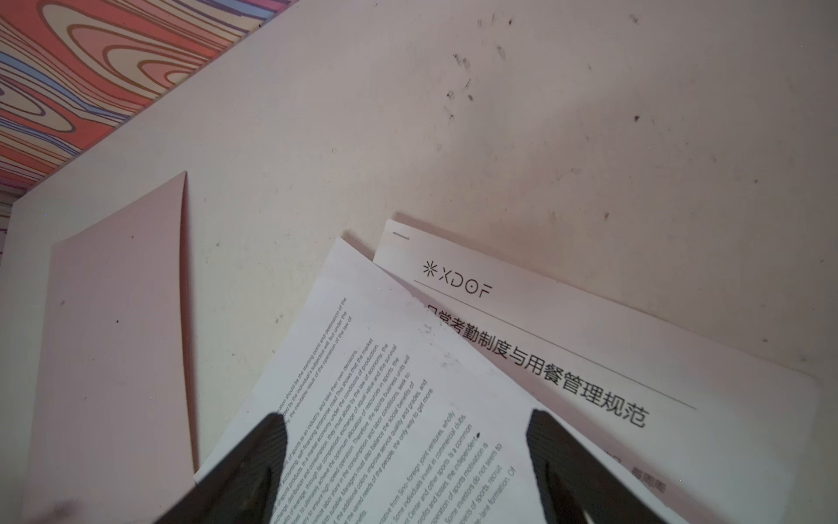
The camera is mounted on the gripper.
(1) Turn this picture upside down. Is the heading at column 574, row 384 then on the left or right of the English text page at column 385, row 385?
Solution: left
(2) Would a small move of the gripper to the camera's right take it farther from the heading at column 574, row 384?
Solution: no
